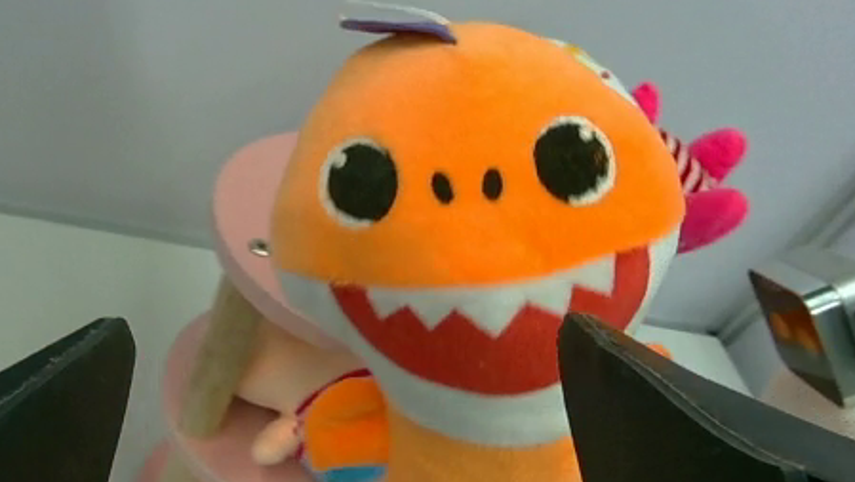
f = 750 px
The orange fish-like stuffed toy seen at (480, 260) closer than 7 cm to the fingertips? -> yes
